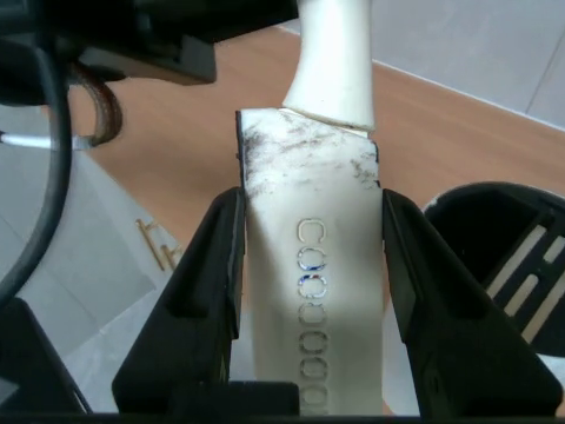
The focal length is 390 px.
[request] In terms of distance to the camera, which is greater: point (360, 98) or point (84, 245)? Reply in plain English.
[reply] Point (84, 245), it's more distant.
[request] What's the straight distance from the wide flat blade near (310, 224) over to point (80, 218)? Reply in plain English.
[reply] About 41.4 inches, straight-line.
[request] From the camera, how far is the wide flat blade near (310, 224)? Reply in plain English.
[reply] Its depth is about 5.5 inches.
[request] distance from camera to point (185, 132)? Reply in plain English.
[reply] Point (185, 132) sits about 30.0 inches away.
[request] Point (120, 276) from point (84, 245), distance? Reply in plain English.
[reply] That's roughly 7.3 inches.
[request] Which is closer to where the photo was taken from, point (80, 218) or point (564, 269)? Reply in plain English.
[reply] I'd say point (564, 269).
